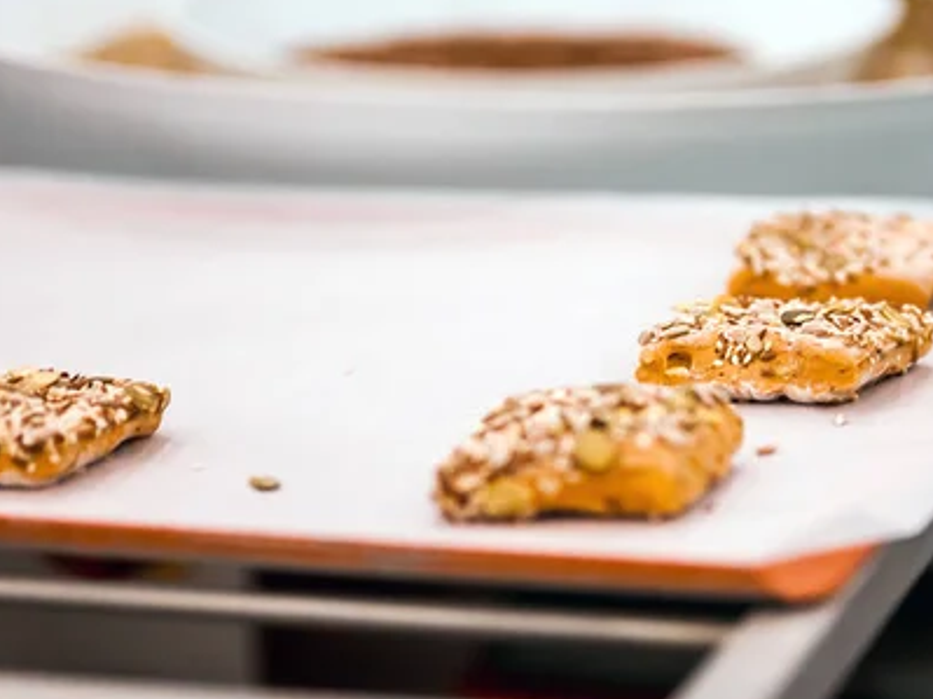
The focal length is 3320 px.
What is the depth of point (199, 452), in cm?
109.2
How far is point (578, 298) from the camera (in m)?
1.274
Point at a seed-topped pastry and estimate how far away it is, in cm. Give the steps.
Position in the image: (592, 454)
Edges: (438, 478), (742, 431)
Apparent size = √((742 - 438)² + (478 - 431)²) = 308 px
Physical size ≈ 9.5 cm
Depth = focal length · physical size / apparent size = 3320 · 9.5 / 308 = 102.4 cm
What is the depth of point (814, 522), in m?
0.995
